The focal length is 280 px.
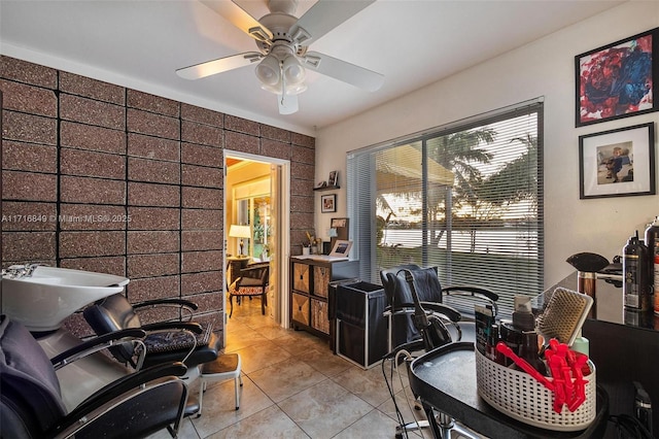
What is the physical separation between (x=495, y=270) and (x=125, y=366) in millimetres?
2788

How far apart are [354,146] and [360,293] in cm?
178

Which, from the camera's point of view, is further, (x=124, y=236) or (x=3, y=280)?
(x=124, y=236)

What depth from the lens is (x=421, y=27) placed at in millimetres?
1849

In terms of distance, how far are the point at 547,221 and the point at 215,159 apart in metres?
3.07

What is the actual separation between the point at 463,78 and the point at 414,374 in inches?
97.4

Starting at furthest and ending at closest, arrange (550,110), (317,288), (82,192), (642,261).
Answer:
(317,288) > (82,192) > (550,110) > (642,261)

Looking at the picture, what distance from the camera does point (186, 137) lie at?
9.37 feet

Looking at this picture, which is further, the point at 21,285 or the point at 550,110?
the point at 550,110

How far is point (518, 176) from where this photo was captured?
6.98 ft

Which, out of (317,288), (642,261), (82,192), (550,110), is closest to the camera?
(642,261)

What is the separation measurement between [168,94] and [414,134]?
2.48m

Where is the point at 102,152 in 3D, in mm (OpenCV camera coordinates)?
(-1983, -589, 2422)

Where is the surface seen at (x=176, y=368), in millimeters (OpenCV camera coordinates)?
(-715, 696, 1297)

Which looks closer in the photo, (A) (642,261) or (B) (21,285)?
(A) (642,261)

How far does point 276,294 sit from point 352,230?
4.50ft

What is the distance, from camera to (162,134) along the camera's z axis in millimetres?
2715

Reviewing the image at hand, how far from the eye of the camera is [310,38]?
1508 mm

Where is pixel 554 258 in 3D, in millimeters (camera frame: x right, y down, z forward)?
(1574, 270, 1939)

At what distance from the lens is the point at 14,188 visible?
206 cm

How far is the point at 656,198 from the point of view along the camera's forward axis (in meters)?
1.56

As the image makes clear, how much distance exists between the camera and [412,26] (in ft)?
6.03

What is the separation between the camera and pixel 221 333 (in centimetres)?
302
